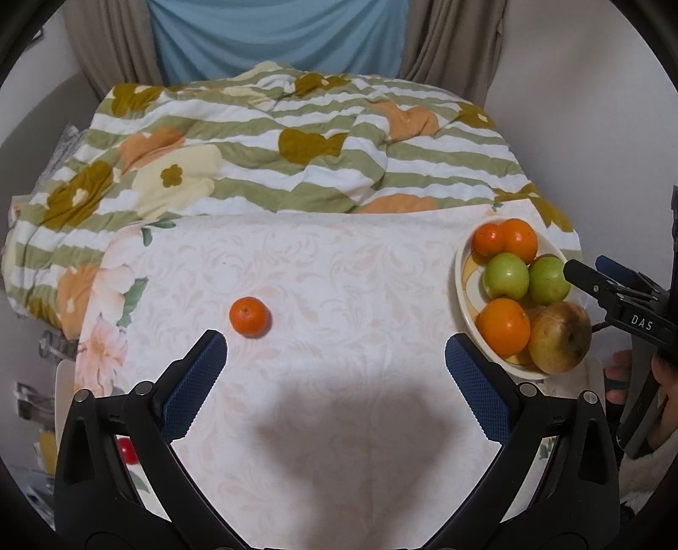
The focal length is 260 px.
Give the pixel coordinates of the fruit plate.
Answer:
(466, 271)

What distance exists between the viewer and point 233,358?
0.721 ft

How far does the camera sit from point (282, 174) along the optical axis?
1.996 ft

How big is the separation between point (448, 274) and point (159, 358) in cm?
32.6

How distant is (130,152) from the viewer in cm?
58.4

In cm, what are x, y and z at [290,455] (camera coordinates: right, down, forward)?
(-4.1, 17.1, 17.7)

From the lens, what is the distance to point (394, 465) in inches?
6.84

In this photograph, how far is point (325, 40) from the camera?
979mm

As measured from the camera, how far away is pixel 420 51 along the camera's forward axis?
919 millimetres

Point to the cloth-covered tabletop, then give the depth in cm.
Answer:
[339, 271], 27.1 cm

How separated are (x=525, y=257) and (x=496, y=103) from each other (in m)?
1.140

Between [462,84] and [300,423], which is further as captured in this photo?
[462,84]

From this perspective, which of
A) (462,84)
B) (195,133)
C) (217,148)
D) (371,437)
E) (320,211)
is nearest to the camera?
(371,437)

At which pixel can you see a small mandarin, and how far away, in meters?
[249, 316], 0.215 meters

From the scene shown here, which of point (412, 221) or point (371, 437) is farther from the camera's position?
point (412, 221)

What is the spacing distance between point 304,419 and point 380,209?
422mm

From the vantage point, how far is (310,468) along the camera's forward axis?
0.172 metres

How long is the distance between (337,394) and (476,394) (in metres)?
0.160

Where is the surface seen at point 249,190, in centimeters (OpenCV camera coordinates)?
(-20.3, -15.9, 56.5)

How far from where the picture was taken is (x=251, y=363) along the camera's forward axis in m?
0.219
